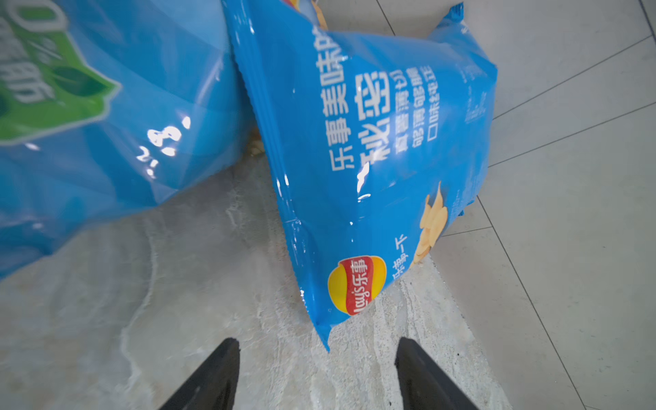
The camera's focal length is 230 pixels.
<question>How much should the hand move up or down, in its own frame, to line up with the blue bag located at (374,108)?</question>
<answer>8.3 cm up</answer>
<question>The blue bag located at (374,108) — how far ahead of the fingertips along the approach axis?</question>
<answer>3.6 cm</answer>
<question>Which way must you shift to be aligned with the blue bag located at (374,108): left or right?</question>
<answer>Right</answer>
